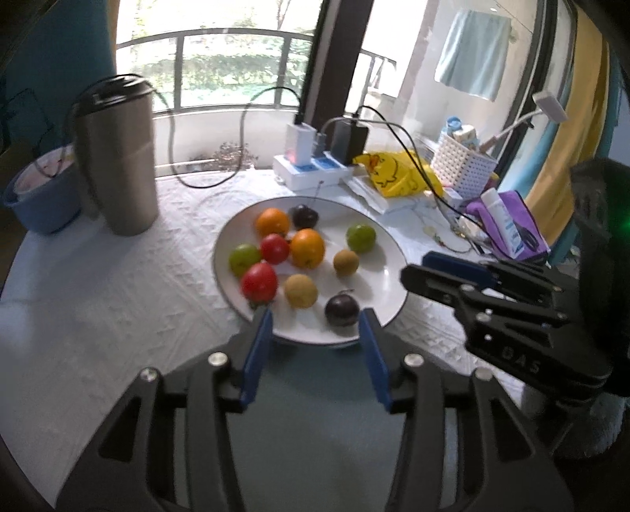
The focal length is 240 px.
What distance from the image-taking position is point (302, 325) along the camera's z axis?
183 mm

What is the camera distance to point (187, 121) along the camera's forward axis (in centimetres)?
133.5

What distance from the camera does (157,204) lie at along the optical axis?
0.24m

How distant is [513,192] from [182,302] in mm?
623

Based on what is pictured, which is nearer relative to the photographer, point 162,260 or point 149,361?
point 149,361

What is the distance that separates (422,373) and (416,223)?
0.30 meters

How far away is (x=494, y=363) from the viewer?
0.240ft

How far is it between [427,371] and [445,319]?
0.600ft

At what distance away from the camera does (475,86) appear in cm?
95.9

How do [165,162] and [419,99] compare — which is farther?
[419,99]

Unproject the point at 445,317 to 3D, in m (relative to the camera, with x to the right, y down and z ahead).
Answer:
(0.139, 0.067, 0.221)

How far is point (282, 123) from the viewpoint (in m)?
1.62

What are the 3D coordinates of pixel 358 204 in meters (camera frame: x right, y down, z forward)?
(0.066, -0.070, 0.337)

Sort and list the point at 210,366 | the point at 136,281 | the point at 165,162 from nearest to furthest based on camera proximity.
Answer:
the point at 210,366 → the point at 136,281 → the point at 165,162

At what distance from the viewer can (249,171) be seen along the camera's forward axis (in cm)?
35.2

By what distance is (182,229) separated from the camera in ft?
0.80

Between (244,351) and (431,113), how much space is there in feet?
7.58
